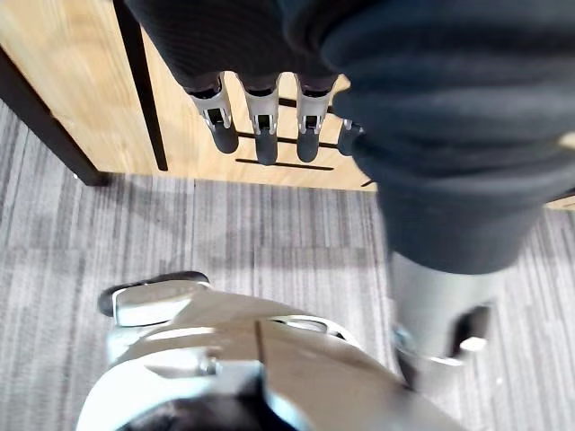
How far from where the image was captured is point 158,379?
8.4 cm

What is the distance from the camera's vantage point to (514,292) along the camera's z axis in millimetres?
817

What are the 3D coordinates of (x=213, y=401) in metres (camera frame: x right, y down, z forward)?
(-0.034, 0.076, 0.115)

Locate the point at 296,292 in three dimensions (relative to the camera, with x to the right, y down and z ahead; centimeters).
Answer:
(0.5, 15.6, 60.9)

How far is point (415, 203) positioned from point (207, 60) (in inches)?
2.99

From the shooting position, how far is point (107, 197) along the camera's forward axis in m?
0.547

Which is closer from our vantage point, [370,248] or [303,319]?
[303,319]

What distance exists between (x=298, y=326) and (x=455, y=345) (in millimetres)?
82

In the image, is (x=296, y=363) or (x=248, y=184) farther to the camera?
(x=248, y=184)

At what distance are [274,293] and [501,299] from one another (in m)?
0.684

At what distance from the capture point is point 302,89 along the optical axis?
5.61 inches

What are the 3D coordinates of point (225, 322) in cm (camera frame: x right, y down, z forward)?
(-3.8, 5.4, 14.8)

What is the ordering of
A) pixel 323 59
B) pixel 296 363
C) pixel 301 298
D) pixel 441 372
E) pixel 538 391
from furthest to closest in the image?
pixel 538 391 > pixel 301 298 > pixel 296 363 > pixel 441 372 > pixel 323 59

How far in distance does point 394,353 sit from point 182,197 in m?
0.573

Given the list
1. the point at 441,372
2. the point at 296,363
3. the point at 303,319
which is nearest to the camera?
the point at 441,372

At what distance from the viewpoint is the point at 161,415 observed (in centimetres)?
8.0

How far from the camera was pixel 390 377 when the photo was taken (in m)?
0.104

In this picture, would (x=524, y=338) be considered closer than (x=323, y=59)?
No

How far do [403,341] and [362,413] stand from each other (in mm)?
27

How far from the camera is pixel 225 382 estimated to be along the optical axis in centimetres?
11.7

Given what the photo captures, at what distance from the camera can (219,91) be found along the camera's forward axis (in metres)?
0.132

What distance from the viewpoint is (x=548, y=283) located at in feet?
2.866

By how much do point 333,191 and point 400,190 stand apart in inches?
25.60
